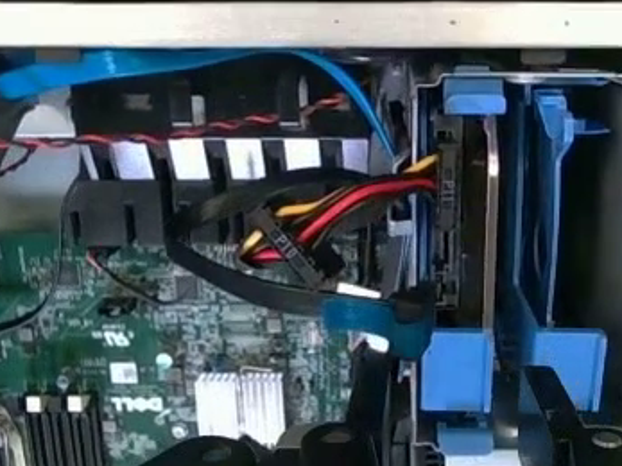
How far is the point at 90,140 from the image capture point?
26.0 cm

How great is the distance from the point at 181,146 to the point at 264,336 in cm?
14.1

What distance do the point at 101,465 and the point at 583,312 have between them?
27.3 cm

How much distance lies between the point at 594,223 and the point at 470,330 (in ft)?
0.236

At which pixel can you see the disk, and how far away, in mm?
(456, 371), 212 mm

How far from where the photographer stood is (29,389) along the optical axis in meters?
0.392

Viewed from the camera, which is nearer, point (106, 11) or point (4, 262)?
point (106, 11)

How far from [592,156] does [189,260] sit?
0.466 feet

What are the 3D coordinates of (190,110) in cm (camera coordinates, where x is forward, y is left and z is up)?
(24.3, 4.0, 4.2)

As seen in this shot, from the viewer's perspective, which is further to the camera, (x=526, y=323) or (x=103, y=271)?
(x=103, y=271)

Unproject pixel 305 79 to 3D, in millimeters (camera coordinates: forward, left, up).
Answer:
(242, 2, 53)

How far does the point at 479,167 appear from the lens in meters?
0.198

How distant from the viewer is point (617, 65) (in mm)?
181

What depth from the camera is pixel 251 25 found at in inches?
6.85

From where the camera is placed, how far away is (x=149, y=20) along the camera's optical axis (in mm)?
177

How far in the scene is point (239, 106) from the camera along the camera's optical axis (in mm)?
248

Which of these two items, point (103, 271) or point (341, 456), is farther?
point (103, 271)

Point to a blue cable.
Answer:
[171,61]

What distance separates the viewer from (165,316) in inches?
14.63
